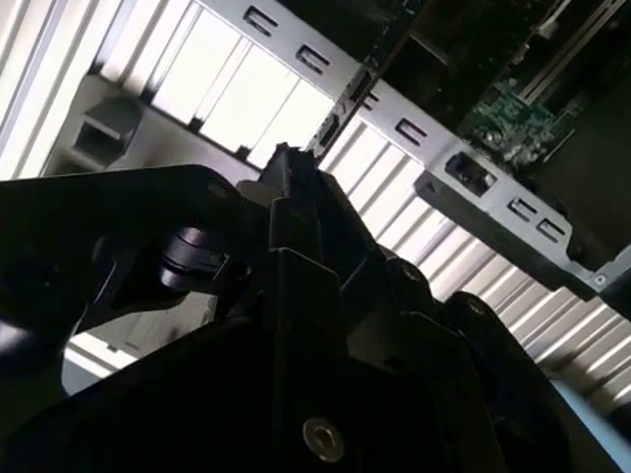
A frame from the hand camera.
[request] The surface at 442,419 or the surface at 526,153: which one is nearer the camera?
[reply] It looks like the surface at 442,419 is nearer.
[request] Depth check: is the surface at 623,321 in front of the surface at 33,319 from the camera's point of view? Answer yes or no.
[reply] no
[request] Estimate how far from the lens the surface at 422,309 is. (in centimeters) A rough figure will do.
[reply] Depth: 11 cm.
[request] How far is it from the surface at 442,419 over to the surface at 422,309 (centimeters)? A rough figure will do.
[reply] The distance is about 3 cm.
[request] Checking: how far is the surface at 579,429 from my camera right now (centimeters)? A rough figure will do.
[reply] I'd say 10 cm.
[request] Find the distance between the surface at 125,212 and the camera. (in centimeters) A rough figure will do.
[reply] About 9 cm from the camera.
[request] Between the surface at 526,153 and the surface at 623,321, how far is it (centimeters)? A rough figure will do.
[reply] About 18 cm apart.
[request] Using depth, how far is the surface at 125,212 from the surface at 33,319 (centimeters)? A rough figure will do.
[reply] About 3 cm, straight-line.
